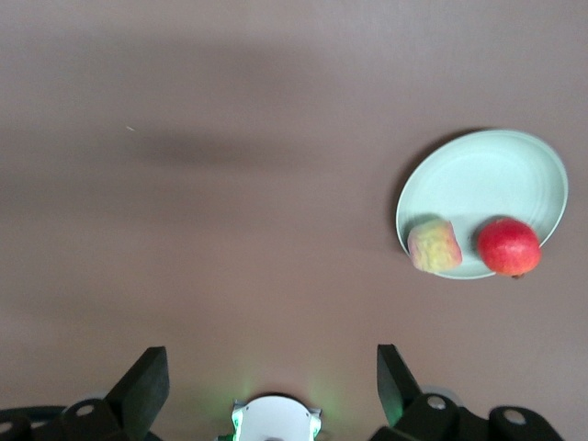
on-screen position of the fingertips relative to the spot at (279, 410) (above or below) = above
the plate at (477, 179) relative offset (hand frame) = 26.6 centimetres to the right / 8.0 centimetres up / 33.7 centimetres forward
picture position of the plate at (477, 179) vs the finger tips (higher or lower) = higher
